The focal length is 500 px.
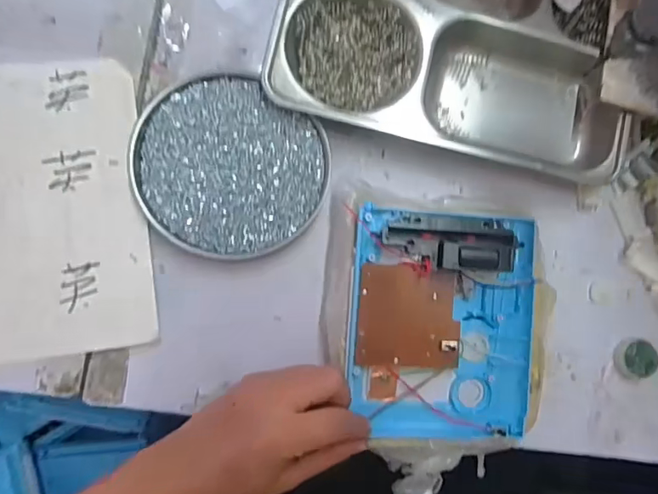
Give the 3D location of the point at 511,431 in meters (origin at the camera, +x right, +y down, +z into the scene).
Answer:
(0.135, 0.136, 0.350)

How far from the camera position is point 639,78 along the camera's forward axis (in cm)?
35.4

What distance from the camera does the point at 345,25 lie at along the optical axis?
15.28 inches

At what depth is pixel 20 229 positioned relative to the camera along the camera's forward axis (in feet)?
1.32

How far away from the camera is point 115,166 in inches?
15.90

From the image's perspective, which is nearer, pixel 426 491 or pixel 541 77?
pixel 426 491

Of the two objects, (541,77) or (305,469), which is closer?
(305,469)

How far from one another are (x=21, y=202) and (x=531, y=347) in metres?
0.38

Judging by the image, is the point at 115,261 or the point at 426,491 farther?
the point at 115,261

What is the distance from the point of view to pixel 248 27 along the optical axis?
1.353 feet

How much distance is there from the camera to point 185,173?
1.289 feet

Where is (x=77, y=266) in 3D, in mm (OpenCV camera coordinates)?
(-172, 14, 398)

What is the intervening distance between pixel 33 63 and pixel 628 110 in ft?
1.47

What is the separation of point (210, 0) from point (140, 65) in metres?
0.07

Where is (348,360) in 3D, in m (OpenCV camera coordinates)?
(0.017, 0.080, 0.360)

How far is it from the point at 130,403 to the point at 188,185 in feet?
0.54

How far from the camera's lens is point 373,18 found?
15.16 inches

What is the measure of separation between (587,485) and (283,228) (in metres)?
0.67

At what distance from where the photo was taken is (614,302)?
392mm

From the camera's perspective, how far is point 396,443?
35.8 cm

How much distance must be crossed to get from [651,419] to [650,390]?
2.6 centimetres
